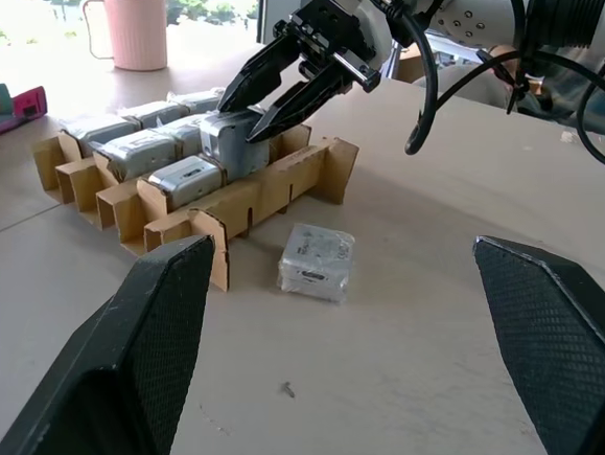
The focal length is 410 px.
| farther target (the spot at pixel 198,334, the spot at pixel 32,46) | spot at pixel 32,46 |
| spatial distance the spot at pixel 317,374 to the spot at pixel 41,322 (cm) | 14 |
| the spot at pixel 41,322 depth estimate (cm) | 21 |
| the spot at pixel 317,374 z-depth (cm) | 20 |
| front-most of the spot at pixel 222,114, the spot at pixel 100,277 | spot at pixel 100,277 |
| Distance (the spot at pixel 222,114, the spot at pixel 512,217) (cm) | 25 |
| viewer distance to the spot at pixel 512,217 (cm) | 35 |
